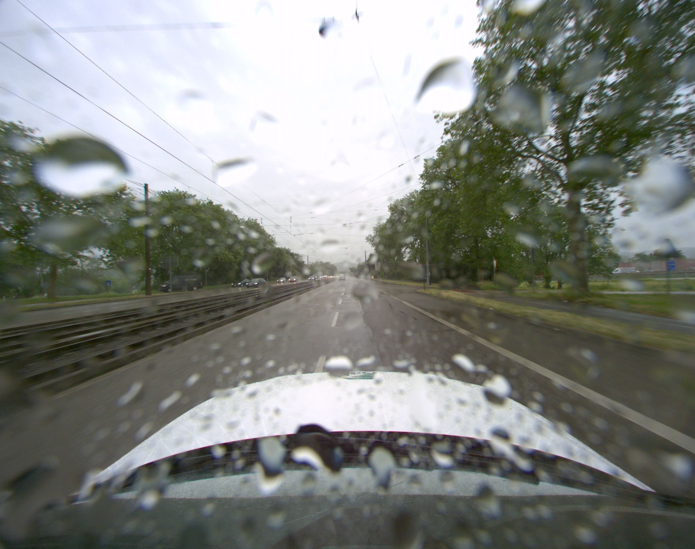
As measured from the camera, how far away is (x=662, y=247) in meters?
14.1

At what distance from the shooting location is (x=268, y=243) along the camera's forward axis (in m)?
71.4

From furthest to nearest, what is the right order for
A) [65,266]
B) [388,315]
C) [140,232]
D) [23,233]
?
[140,232]
[65,266]
[23,233]
[388,315]

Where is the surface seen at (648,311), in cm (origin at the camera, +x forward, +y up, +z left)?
(896, -130, -1021)

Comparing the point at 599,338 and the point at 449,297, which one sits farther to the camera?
the point at 449,297

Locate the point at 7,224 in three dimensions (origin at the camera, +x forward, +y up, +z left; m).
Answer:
(21.75, 3.99, 28.89)

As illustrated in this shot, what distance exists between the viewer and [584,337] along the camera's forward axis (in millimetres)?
5890

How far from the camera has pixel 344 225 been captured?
3440cm

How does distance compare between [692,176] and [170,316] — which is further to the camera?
[692,176]

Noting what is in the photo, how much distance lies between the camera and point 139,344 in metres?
6.12

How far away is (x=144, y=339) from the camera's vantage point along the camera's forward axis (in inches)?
251

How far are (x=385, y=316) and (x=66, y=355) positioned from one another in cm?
821

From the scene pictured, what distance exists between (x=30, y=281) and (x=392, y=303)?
114111 mm

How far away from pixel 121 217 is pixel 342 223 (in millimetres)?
22979

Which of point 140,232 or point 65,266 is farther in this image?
point 140,232

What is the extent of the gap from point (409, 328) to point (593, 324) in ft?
14.3

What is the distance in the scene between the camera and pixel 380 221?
79.3 metres

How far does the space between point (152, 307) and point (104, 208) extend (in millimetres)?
20707

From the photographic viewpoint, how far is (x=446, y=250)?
1328 inches

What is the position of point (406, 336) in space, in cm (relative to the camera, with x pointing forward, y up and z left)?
(646, -154, -135)

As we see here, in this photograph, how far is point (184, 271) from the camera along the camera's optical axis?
47.9 m

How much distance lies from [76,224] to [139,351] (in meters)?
28.2

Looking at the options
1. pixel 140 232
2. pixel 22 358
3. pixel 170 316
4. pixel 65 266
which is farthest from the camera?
pixel 140 232
